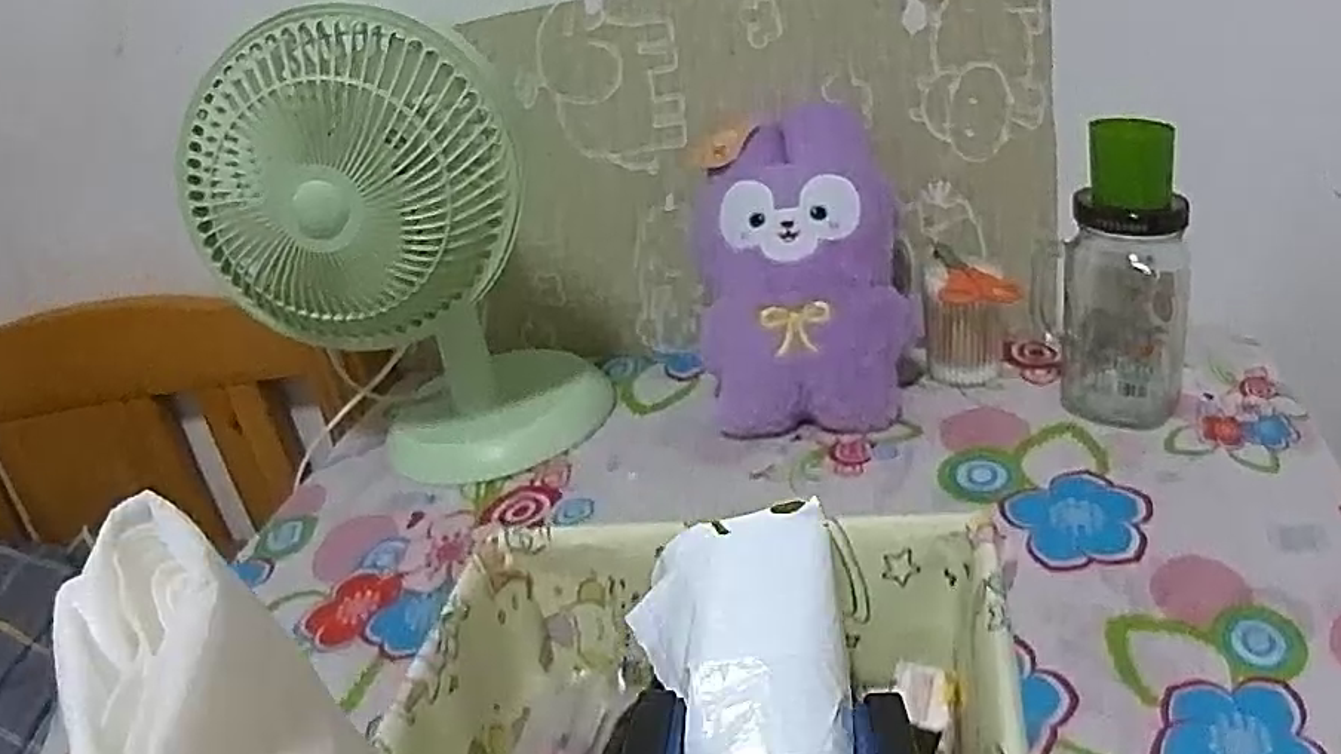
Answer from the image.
Query: If this photo were flipped left to right, which half would the green desk fan appear in, left or right?
Result: right
Query: Suppose the purple plush toy stays put and the green desk fan is blown away from it. Would the green desk fan drift to the right in the photo?
Result: no
Query: Which side of the frame, right or left, holds the pale yellow fabric box @ (x=1002, y=646)?
Result: right
